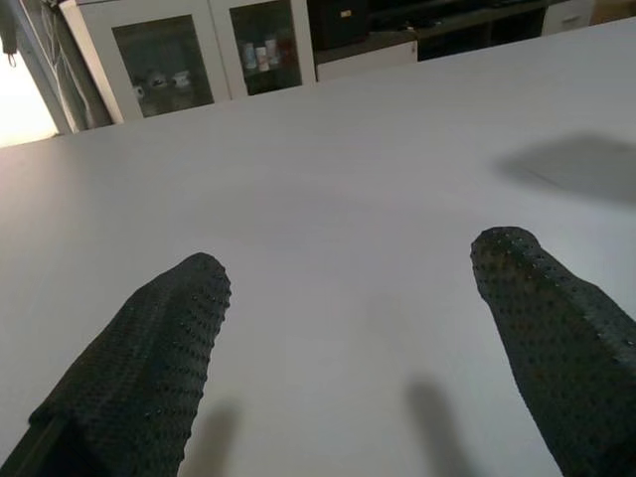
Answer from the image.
Query: which one closer to camera, pixel x=72, y=75 or pixel x=607, y=371?
Options: pixel x=607, y=371 | pixel x=72, y=75
Result: pixel x=607, y=371
Query: does pixel x=202, y=285 exceed 20 cm in distance from the camera
Options: No | Yes
Result: No
Query: From the camera, how far is pixel x=34, y=271?
Options: 95.5 cm | 23.5 cm | 47.4 cm | 11.7 cm
Result: 23.5 cm
Query: is pixel x=412, y=396 more distant from the lens than pixel x=598, y=214
Options: No | Yes
Result: No
Query: What depth does the camera see pixel x=435, y=378 at?
Options: 13.8 cm | 8.0 cm
Result: 13.8 cm
Query: What is the direct line distance between pixel x=202, y=285 and pixel x=412, y=396?
Options: 17.2 cm | 4.2 cm | 8.5 cm
Result: 8.5 cm
